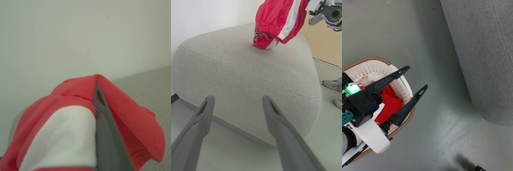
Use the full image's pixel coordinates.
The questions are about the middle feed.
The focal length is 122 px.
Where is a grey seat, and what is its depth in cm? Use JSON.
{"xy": [243, 70], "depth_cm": 37.2}
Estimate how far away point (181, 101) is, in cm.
61.7
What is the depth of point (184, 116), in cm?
55.9
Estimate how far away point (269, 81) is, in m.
0.356
